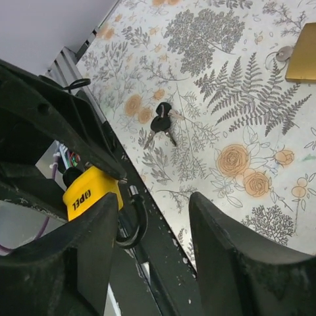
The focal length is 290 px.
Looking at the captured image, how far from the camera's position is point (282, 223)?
0.277 metres

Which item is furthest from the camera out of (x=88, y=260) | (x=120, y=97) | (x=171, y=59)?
(x=120, y=97)

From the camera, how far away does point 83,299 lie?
0.081 m

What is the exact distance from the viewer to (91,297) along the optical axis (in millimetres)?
91

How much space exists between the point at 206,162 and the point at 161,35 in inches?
10.09

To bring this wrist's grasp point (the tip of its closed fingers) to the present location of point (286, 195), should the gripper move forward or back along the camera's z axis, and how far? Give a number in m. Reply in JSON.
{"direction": "forward", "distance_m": 0.133}

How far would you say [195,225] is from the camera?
5.15 inches

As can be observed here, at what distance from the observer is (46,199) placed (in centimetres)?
22.7

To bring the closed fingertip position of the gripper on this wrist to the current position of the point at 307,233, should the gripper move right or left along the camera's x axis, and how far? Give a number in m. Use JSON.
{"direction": "right", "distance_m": 0.140}

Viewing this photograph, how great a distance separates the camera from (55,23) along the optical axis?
68.4 centimetres

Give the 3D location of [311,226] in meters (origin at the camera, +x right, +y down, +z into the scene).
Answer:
(0.141, 0.063, 0.261)

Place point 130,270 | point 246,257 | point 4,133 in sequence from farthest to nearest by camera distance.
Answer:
point 130,270 > point 4,133 > point 246,257

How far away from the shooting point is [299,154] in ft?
0.940

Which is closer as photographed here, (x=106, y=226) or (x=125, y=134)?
(x=106, y=226)

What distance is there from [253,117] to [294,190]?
0.097 m

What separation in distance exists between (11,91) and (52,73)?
23.69 inches

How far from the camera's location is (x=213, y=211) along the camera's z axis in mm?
109

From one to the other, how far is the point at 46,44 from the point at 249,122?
23.17 inches

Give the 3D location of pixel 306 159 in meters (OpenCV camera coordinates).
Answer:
(0.146, 0.001, 0.281)

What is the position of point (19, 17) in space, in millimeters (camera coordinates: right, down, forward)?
(-315, -320, 642)

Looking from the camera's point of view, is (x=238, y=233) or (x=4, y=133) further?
(x=4, y=133)

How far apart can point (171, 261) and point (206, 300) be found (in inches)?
9.72

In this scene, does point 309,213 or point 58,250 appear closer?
point 58,250

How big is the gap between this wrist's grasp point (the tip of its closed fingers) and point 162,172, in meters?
0.244

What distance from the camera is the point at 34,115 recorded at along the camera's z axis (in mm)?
191

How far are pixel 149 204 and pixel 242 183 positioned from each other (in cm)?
13.5

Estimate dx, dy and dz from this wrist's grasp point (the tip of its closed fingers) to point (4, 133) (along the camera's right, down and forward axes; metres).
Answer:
(-0.115, -0.039, 0.067)
